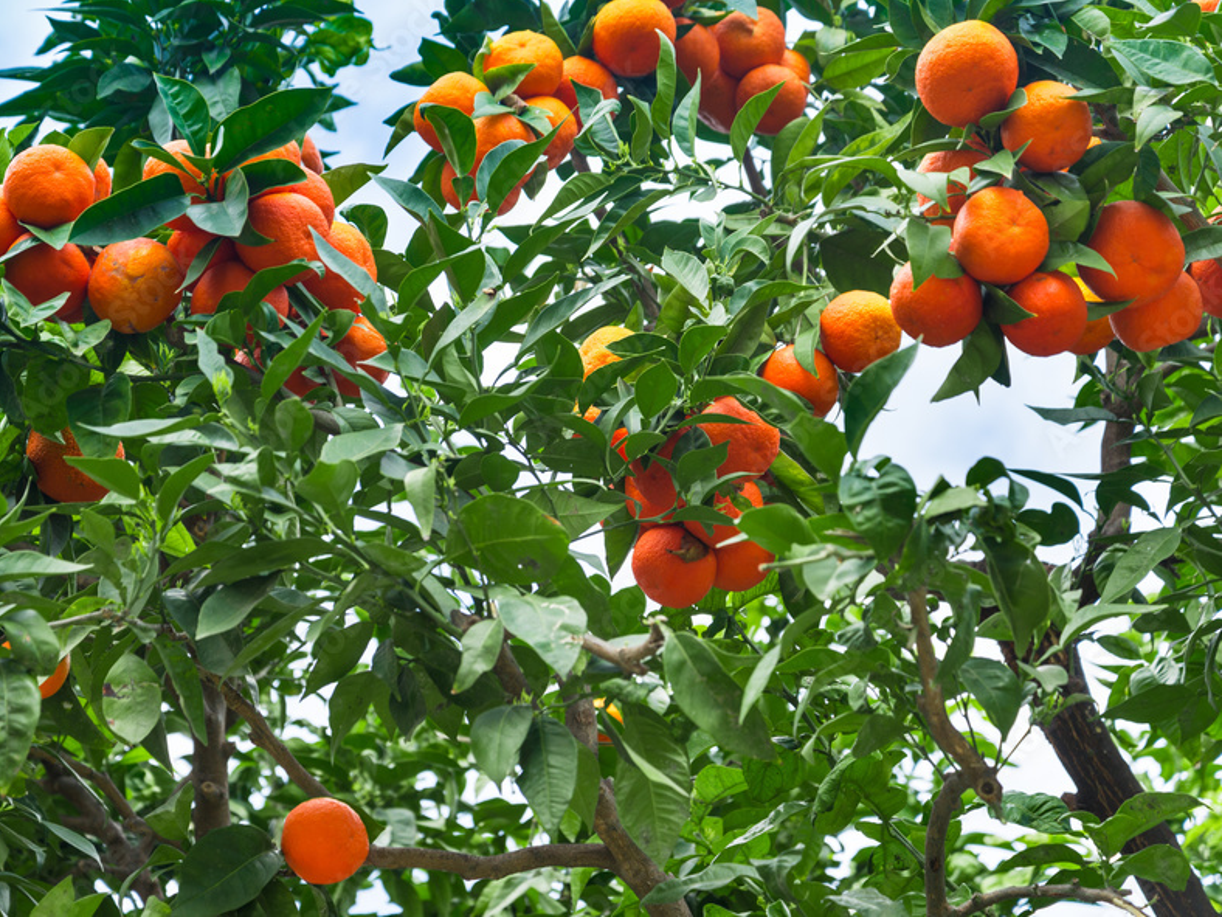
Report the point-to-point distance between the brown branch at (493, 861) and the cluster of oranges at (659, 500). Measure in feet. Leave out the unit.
0.9
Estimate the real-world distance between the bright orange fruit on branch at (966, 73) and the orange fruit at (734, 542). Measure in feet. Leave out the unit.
1.2
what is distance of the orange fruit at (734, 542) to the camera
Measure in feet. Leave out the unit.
4.3
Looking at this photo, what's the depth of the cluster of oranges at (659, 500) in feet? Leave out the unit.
4.4
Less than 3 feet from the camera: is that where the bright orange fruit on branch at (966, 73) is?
no
